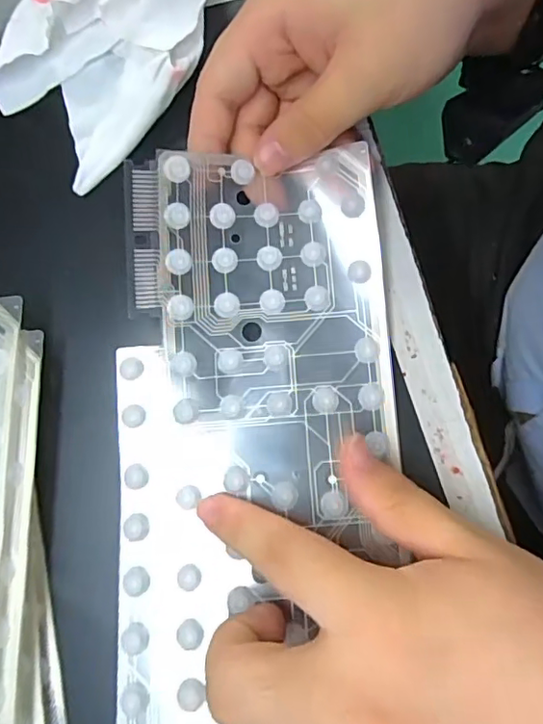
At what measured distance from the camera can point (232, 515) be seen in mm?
214

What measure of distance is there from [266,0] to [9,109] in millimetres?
146

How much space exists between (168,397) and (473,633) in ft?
0.442

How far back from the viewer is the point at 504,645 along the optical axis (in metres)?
0.164

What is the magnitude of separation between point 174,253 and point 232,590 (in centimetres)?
13.2

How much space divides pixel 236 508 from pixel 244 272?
9.3 cm

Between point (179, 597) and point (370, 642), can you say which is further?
point (179, 597)

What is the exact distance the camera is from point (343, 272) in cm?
22.9

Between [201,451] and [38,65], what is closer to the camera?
[201,451]

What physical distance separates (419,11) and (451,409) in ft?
0.516

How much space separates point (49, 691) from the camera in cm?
22.9

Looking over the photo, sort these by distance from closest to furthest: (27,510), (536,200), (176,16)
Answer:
(27,510) < (176,16) < (536,200)

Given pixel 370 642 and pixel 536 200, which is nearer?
pixel 370 642

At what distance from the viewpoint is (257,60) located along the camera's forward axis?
0.202 m

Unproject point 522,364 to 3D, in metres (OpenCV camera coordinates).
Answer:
(0.169, -0.001, 0.365)

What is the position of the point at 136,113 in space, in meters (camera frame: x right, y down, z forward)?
(-0.064, -0.119, 0.252)

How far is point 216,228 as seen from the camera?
0.758 feet

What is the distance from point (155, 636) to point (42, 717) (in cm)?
4.6

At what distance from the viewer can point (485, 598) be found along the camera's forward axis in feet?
0.558

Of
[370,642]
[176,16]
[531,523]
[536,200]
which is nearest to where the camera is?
[370,642]

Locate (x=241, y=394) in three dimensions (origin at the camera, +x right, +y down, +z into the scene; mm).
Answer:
(-12, 11, 233)

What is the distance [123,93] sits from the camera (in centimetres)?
25.6

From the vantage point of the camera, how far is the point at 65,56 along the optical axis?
0.857 ft
